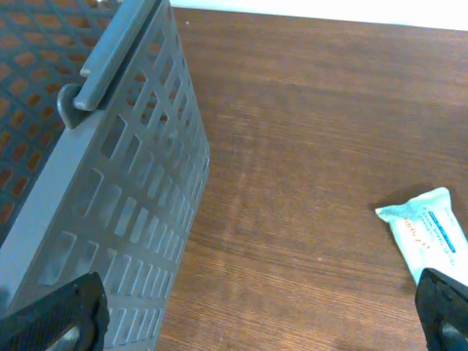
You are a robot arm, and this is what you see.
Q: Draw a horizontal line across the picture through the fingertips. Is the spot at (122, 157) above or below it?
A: In the picture, the spot at (122, 157) is above the fingertips.
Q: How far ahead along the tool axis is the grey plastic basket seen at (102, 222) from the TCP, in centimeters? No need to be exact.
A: Along the tool axis, the grey plastic basket seen at (102, 222) sits beyond the tool tip by 9 cm.
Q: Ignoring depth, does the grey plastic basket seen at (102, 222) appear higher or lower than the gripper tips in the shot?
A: In the shot, the grey plastic basket seen at (102, 222) appears higher than the gripper tips.
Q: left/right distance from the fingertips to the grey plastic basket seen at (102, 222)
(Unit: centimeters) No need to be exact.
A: Lining my fingers up with the grey plastic basket seen at (102, 222) takes a sideways move of 10 cm left.
